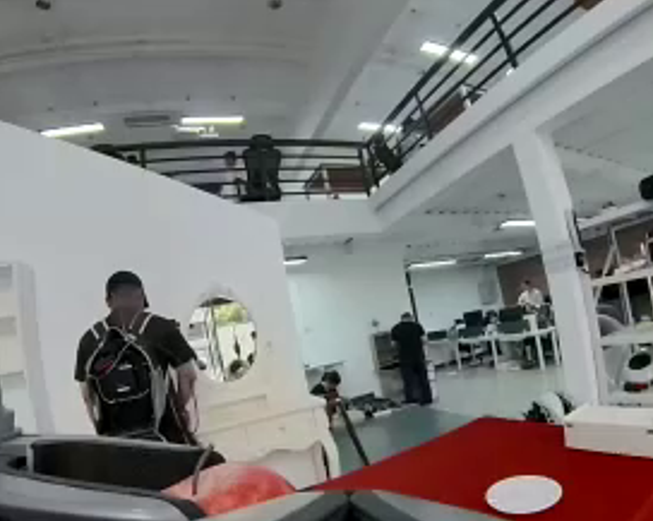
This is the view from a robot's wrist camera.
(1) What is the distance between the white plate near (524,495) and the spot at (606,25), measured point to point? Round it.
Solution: 2.6 metres
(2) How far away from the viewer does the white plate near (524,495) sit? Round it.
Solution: 0.6 metres
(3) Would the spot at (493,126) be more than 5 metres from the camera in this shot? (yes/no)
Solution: no
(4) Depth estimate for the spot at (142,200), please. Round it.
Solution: 2.4 metres
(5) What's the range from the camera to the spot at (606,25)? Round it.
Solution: 1.7 metres
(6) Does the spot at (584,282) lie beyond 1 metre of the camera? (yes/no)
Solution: yes
